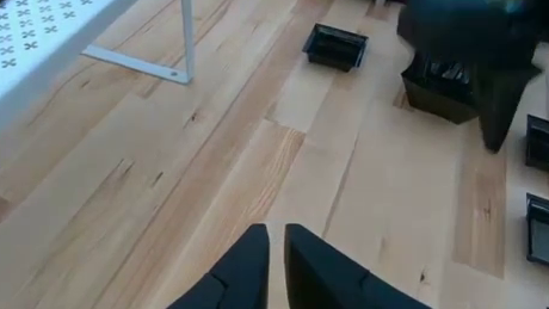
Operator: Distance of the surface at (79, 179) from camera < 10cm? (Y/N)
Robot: N
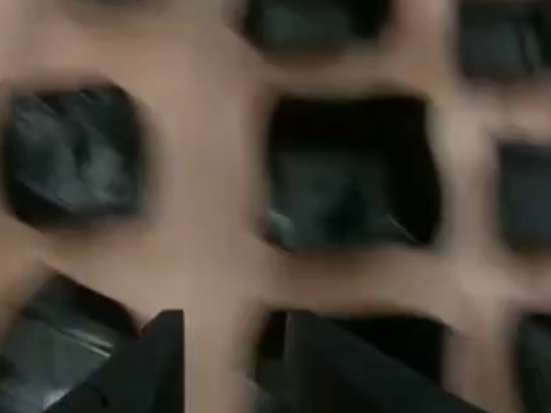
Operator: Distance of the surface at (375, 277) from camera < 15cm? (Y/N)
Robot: N
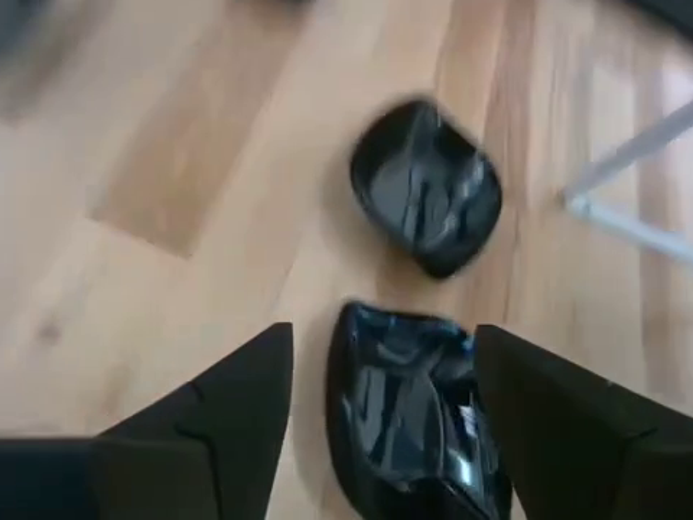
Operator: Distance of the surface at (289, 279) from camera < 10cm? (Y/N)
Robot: N
